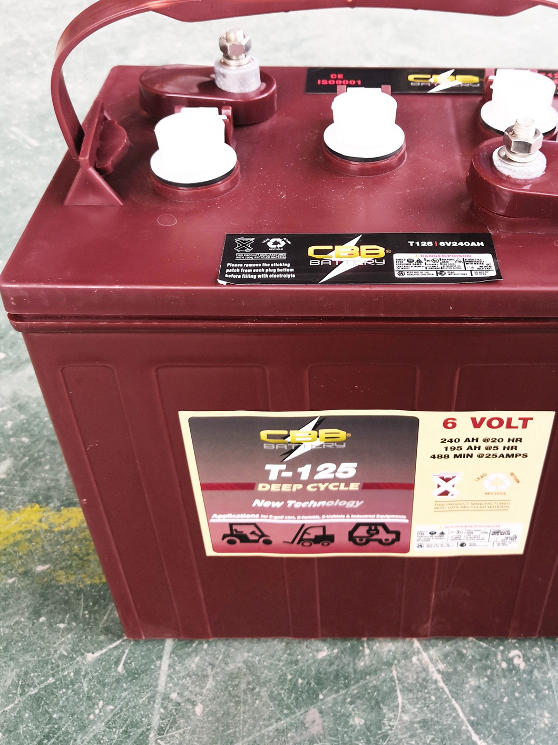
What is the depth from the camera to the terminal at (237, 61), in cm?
37.8
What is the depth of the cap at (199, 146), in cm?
33.7
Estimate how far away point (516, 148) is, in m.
0.310
